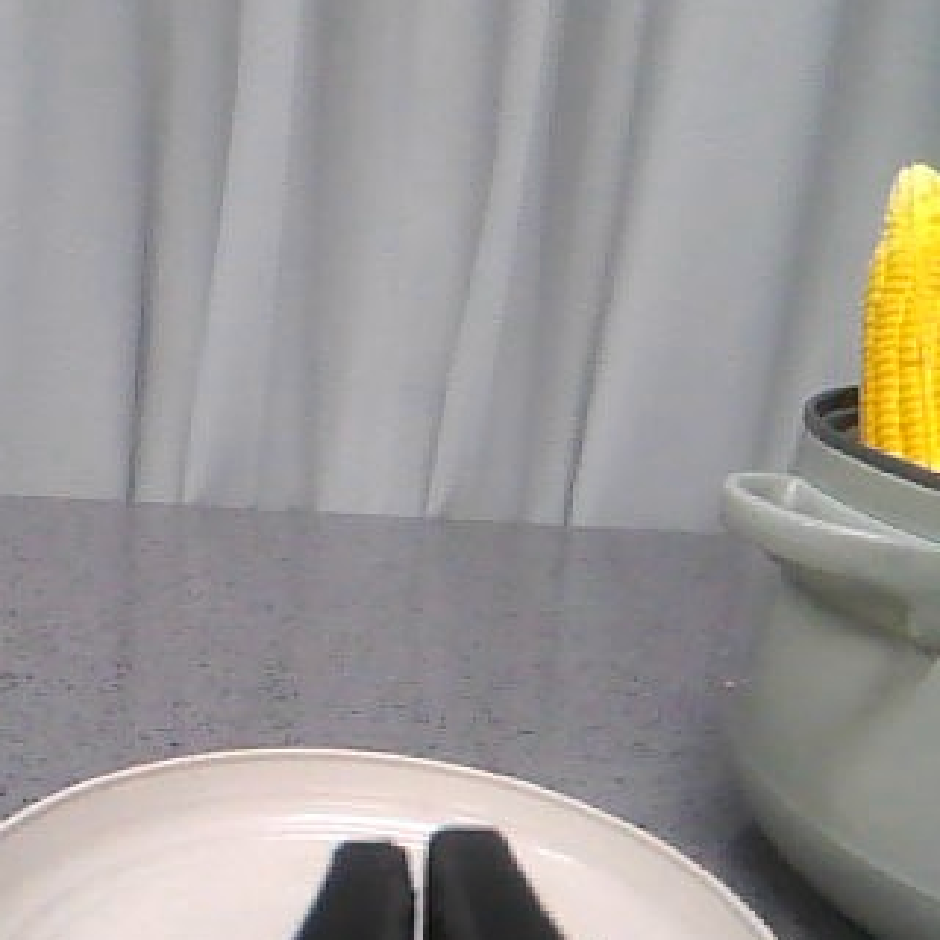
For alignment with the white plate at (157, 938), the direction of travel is left.
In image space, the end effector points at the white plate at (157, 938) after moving down.
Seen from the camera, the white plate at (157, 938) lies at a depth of 13.9 inches.
